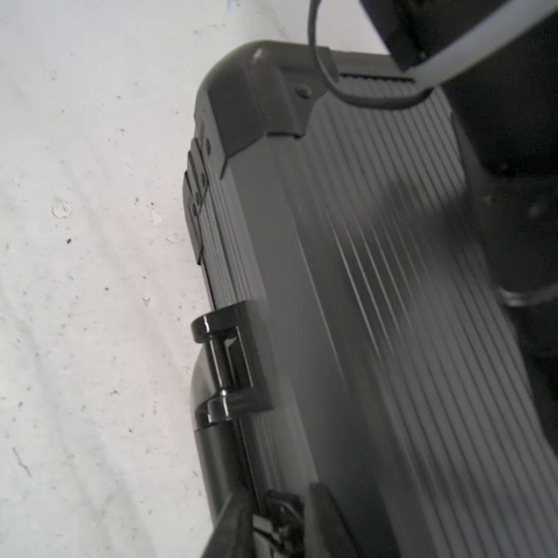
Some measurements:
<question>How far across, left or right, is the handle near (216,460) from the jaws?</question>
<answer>Left: 3.0 centimetres</answer>
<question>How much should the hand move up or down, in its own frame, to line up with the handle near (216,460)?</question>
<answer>Down: 2.7 centimetres</answer>
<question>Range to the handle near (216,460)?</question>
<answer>14.1 centimetres</answer>
